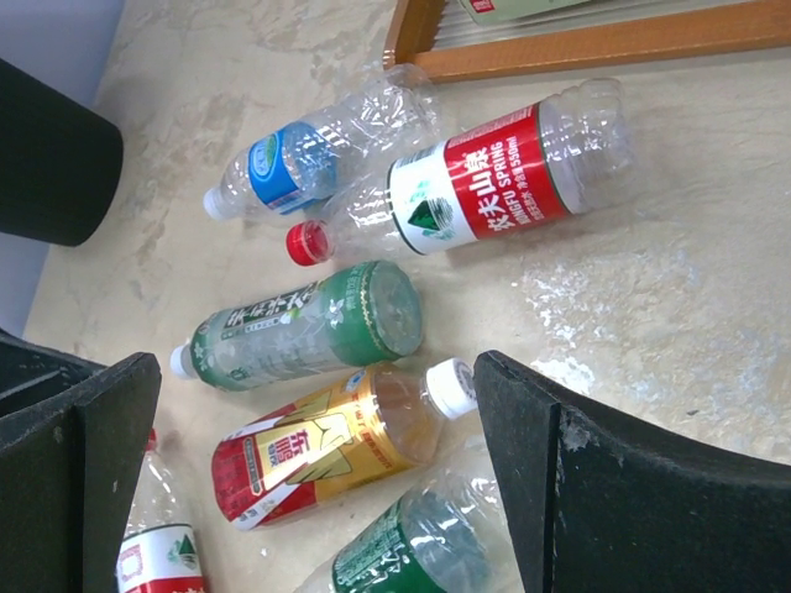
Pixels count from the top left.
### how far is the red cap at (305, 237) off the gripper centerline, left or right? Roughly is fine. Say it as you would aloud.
left: one centimetre

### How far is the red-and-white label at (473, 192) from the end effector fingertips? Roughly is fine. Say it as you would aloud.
seventeen centimetres

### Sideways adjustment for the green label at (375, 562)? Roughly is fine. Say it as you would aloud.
right: three centimetres

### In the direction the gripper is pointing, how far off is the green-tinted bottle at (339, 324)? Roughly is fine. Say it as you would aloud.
eleven centimetres

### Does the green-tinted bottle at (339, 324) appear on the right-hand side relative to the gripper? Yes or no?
yes

